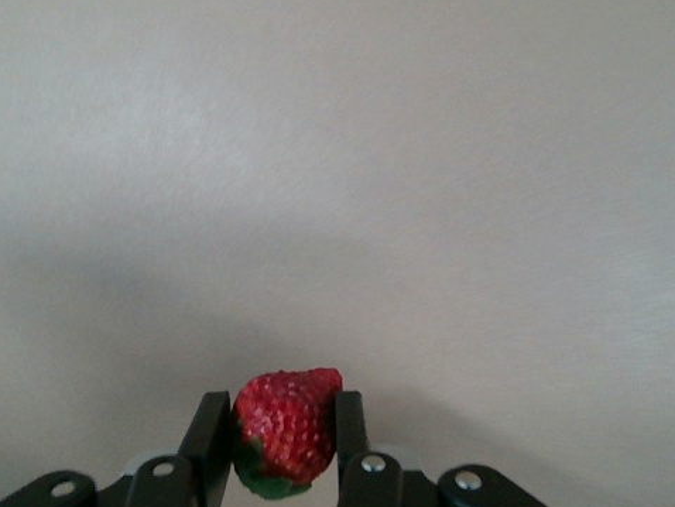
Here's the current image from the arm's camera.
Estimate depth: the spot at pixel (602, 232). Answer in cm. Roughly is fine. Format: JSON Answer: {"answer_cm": 21}
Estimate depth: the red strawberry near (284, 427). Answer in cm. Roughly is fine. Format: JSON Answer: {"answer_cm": 14}
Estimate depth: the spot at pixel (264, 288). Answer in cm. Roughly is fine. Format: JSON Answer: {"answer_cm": 23}
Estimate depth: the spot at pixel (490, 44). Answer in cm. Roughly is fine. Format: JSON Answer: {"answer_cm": 22}
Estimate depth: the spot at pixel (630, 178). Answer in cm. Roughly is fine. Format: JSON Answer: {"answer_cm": 21}
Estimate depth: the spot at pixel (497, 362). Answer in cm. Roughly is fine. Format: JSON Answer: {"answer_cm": 21}
